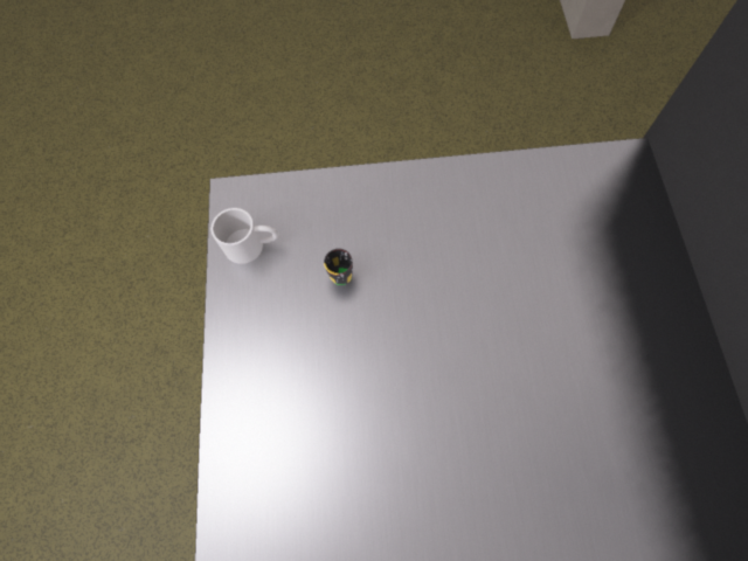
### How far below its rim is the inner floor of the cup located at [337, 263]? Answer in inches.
2

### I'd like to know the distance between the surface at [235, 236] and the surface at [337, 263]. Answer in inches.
8

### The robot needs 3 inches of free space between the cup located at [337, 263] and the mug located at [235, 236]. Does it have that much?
Yes

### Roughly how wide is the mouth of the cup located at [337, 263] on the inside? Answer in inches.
2

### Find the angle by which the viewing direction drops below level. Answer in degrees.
67

